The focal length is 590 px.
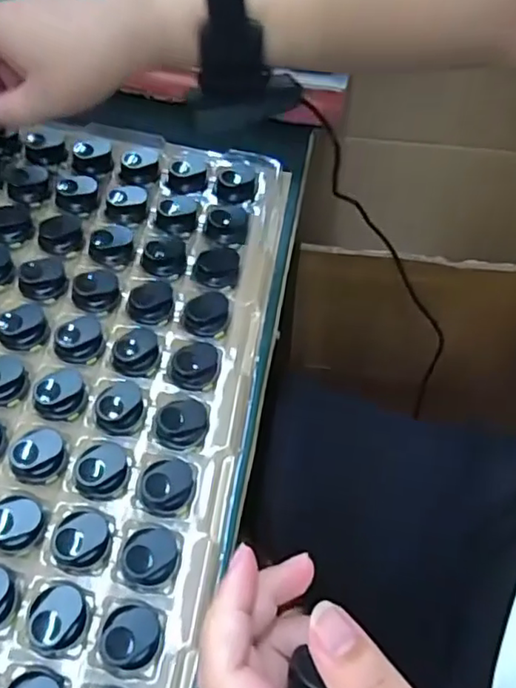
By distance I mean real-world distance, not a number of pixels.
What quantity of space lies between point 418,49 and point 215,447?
0.781ft

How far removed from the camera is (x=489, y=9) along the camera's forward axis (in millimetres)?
297

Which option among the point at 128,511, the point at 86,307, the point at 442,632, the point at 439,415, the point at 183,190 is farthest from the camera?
the point at 439,415

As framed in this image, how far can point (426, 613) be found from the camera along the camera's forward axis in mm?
552

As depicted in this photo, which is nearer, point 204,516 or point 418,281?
point 204,516

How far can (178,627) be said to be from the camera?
28.8 centimetres

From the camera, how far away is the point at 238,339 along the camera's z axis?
37.3 centimetres

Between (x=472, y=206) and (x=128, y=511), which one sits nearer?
(x=128, y=511)

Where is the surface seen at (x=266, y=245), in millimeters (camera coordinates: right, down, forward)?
(2, -70, 418)

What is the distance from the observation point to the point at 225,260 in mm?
392

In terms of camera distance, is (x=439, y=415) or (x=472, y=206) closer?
(x=439, y=415)

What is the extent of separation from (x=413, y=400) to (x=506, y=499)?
204 millimetres

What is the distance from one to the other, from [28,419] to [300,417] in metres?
0.32

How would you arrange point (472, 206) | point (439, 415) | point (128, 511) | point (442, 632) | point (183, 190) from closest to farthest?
point (128, 511)
point (183, 190)
point (442, 632)
point (439, 415)
point (472, 206)

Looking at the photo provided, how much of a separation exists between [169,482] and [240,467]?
46mm

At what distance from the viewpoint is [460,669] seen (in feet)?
1.74

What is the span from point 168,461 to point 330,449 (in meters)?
0.29

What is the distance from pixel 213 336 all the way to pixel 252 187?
12.5 centimetres

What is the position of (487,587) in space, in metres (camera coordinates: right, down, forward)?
(0.189, 0.207, 0.545)

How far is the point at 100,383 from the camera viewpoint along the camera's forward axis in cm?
34.0

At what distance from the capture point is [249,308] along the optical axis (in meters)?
0.38

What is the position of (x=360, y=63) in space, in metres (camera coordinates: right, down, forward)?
(0.053, -0.154, 0.329)

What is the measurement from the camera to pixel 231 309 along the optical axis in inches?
14.86
